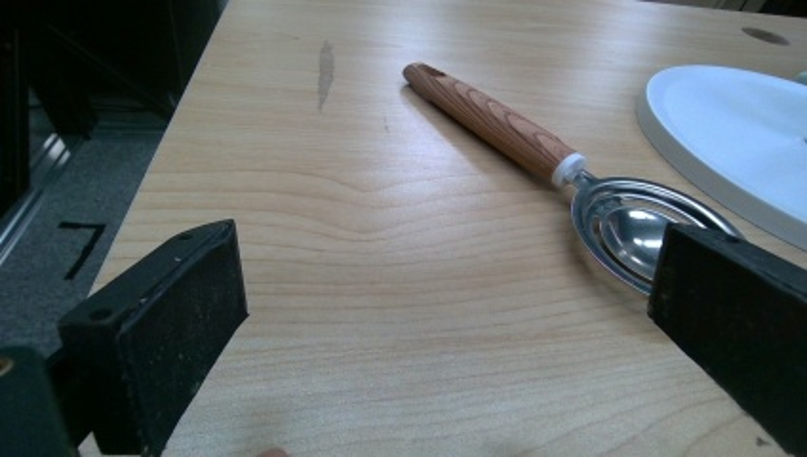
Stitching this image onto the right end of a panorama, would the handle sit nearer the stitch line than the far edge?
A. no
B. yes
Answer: A
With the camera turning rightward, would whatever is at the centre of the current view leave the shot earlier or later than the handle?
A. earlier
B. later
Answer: A
